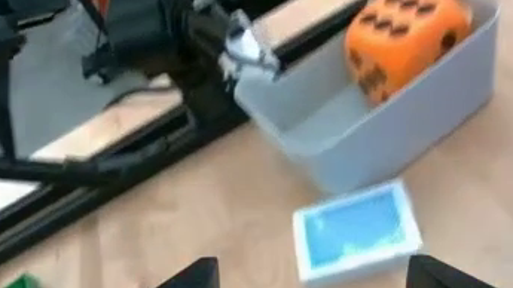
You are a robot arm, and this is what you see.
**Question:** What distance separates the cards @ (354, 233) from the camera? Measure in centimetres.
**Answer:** Its depth is about 36.0 cm.

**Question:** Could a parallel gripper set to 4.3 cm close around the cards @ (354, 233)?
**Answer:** no

